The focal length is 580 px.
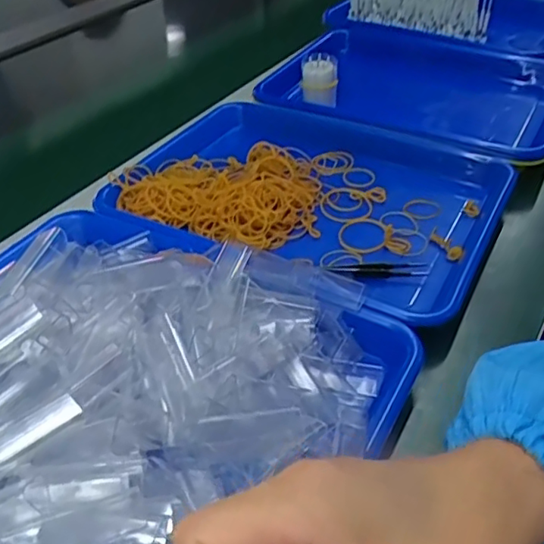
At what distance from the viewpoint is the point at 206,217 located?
0.503m

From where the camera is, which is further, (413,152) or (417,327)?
(413,152)

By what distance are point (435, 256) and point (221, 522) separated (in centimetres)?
35.1

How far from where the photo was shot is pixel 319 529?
0.589 feet

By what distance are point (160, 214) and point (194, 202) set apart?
0.104ft

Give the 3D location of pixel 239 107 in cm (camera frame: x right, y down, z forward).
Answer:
(-3.5, -18.1, 63.6)

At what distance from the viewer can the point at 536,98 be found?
728 mm

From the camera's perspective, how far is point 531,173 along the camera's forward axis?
1.846 ft

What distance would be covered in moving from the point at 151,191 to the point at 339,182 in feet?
0.602

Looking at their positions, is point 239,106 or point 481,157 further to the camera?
point 239,106

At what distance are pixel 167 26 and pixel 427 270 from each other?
2539 mm

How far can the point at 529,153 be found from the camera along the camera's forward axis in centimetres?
56.0

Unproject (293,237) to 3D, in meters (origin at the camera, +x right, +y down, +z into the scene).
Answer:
(0.019, -0.030, 0.504)

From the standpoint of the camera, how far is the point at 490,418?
0.231 m

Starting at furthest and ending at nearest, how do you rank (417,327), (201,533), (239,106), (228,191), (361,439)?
(239,106)
(228,191)
(417,327)
(361,439)
(201,533)

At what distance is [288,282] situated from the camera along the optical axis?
1.325 feet

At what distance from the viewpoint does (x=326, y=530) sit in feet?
0.589

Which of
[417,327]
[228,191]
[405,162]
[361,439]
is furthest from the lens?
[405,162]

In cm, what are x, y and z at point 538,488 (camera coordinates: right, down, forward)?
(9.4, 7.6, 20.3)

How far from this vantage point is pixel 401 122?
59.3 cm

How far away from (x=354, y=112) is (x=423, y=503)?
497mm

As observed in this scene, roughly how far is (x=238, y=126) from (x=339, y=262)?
233 millimetres

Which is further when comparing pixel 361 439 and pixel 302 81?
pixel 302 81
